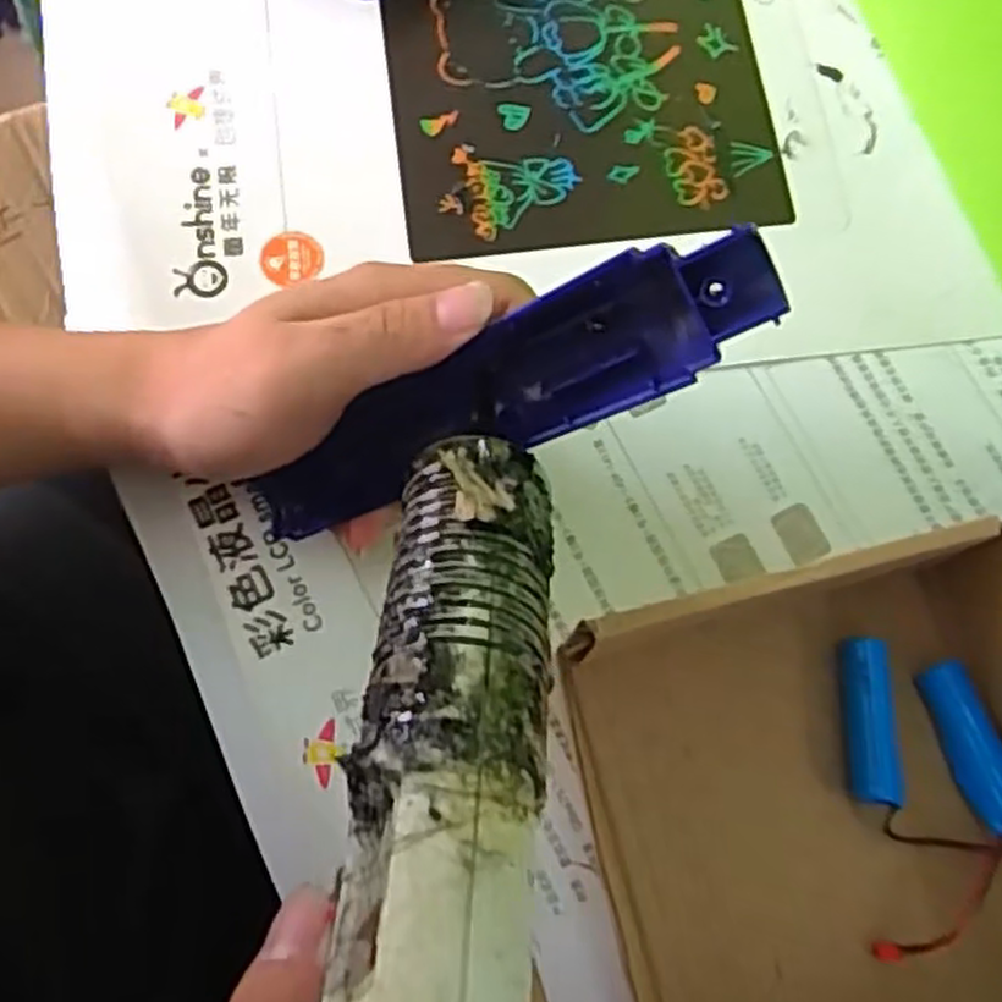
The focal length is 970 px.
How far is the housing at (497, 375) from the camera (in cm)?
27.6
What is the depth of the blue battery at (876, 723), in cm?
31.3
